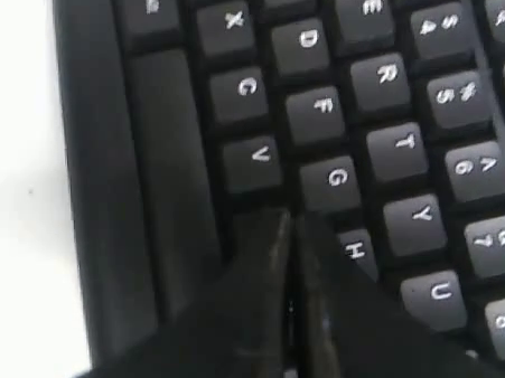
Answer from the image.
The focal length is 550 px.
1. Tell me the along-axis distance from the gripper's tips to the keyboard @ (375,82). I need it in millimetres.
42 mm
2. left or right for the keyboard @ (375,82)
right
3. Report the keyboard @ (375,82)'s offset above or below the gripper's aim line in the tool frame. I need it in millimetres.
up by 33 mm
